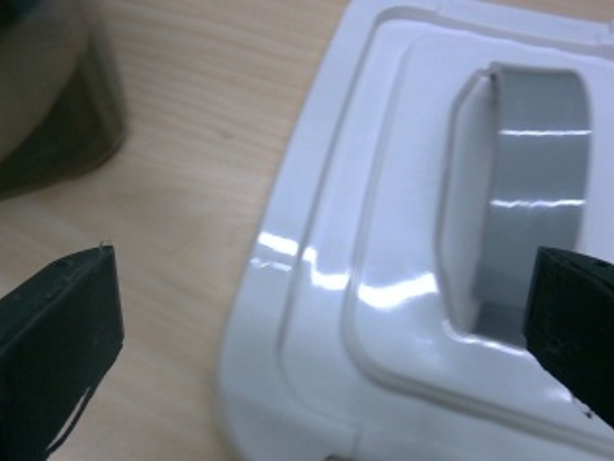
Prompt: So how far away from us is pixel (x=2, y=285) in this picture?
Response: The depth is 0.140 m.

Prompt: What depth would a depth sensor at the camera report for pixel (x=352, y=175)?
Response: Looks like 0.172 m.

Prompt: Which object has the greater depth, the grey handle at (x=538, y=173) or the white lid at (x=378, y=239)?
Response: The white lid is further away.

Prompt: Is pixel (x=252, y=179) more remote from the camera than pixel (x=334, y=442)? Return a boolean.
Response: true

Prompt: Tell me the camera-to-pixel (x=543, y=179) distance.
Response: I'd estimate 0.127 m.

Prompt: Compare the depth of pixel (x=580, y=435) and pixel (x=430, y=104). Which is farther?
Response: Farther: pixel (x=430, y=104)

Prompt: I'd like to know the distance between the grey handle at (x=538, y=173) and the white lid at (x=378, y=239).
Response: It's about 0.056 m.

